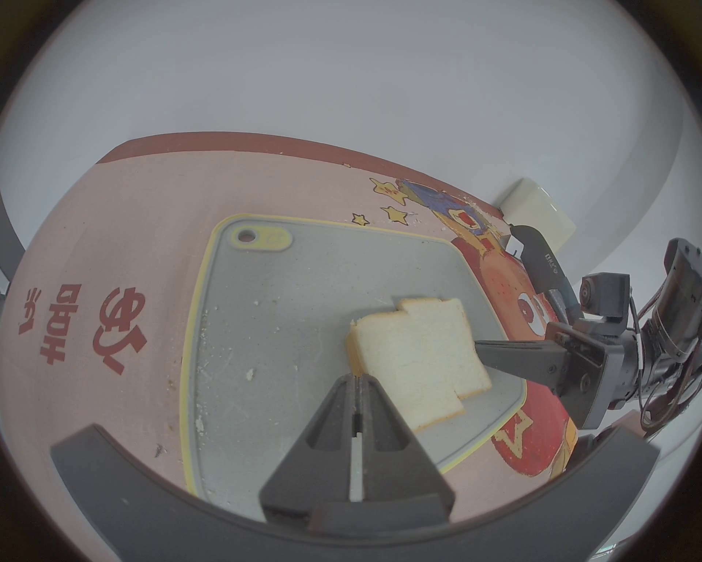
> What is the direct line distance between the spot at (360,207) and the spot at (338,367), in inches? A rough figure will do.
Approximately 7 in
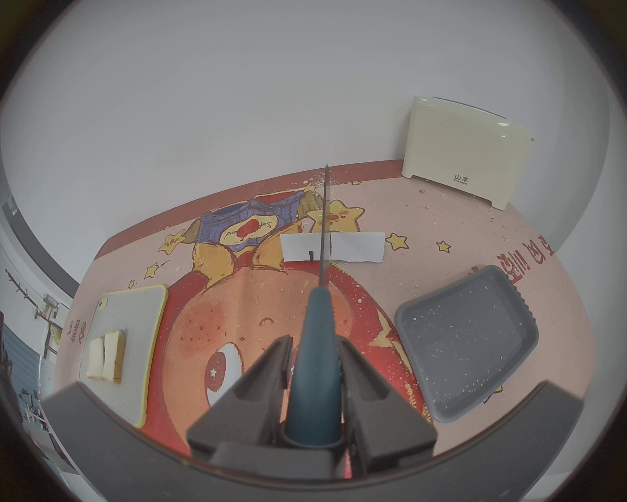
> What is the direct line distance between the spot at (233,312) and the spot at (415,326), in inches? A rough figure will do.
Approximately 7 in
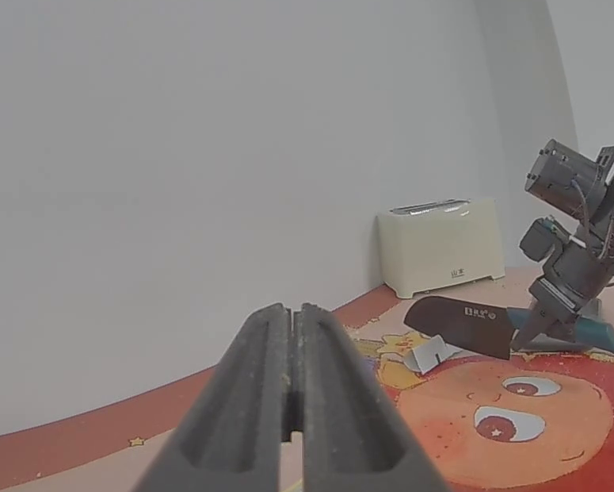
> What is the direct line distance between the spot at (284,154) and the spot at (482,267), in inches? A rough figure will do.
Approximately 18 in
